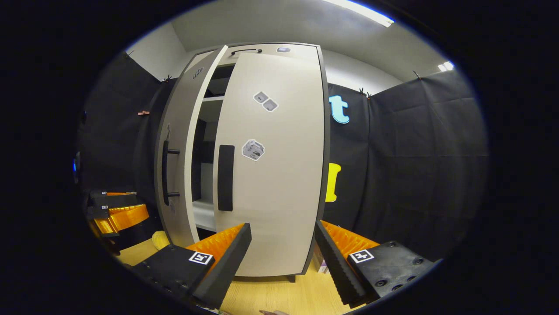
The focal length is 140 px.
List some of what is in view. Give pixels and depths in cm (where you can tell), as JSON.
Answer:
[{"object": "cabinet", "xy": [279, 48]}, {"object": "wooden tabletop", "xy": [270, 295]}, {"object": "shelves", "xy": [205, 210], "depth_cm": 47.3}]

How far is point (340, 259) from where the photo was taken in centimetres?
6.5

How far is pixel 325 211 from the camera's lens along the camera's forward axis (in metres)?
0.941

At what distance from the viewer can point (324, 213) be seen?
940mm

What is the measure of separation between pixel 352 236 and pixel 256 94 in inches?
13.32

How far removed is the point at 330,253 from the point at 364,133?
1.148 meters

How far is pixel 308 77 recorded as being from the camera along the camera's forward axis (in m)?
0.300

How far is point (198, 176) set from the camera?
1.905 feet

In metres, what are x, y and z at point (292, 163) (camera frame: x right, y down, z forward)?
(0.026, 0.007, 0.288)

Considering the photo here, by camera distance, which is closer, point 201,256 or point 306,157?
point 201,256

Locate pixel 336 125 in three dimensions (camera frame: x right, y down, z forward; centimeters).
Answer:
(41.5, -29.8, 95.5)

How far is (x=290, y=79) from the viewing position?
29.6 centimetres

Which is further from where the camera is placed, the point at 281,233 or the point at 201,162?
the point at 201,162

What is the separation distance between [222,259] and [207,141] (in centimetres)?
64.6

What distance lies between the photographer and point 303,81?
0.979 feet

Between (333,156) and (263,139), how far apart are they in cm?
78.9

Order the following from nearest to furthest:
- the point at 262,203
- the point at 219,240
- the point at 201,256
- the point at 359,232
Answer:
the point at 201,256 < the point at 219,240 < the point at 262,203 < the point at 359,232

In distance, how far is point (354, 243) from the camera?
8.1 cm
